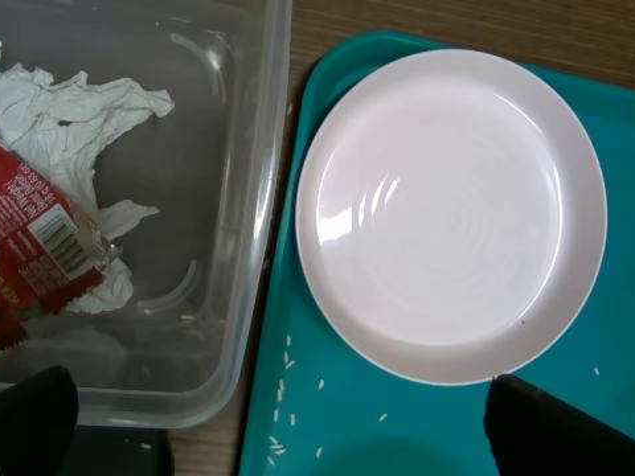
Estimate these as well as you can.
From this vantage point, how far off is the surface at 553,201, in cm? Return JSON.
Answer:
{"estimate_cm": 27.9}
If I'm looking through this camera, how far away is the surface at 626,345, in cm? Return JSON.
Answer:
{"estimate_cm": 30.3}
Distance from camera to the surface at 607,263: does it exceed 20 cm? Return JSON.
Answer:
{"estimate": true}
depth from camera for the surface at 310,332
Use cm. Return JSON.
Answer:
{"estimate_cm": 25.0}
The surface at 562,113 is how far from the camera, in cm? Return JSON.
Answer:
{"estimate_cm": 26.7}
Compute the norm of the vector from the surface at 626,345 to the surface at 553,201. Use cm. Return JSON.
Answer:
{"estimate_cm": 11.5}
